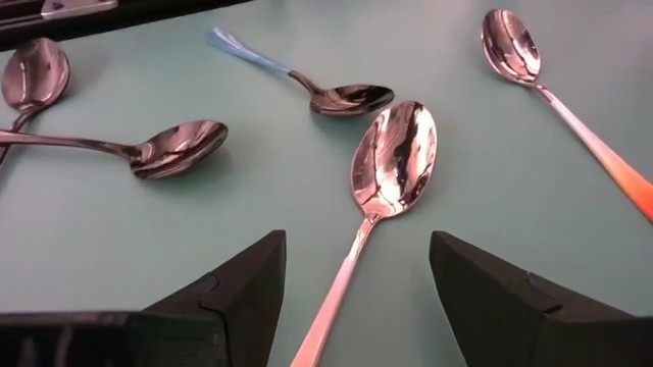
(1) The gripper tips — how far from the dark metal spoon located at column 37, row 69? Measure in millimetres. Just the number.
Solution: 215
